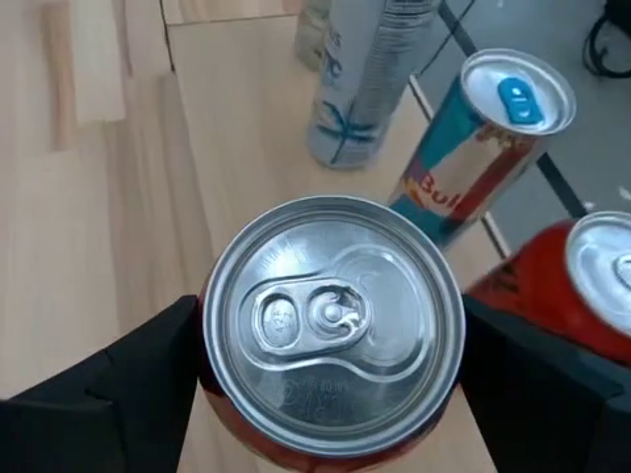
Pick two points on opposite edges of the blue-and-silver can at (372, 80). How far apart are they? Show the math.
True size ≈ 5.2 cm
Edges: (321, 70), (404, 87)
Size in the image = √((404 − 321)² + (87 − 70)²) = 85 px
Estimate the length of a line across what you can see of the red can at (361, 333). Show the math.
True size ≈ 5.2 cm
Edges: (201, 333), (463, 333)
Size in the image = 463 − 201 = 262 px
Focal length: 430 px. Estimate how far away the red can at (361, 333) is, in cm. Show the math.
Distance from the camera = focal length × true size / size in the image = 430 × 5.2 / 262 = 8.5 cm
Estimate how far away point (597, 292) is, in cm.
15.6
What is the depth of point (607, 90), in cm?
175.1
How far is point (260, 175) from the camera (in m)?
0.317
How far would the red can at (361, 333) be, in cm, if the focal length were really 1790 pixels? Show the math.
Distance from the camera = focal length × true size / size in the image = 1790 × 5.2 / 262 = 35.5 cm
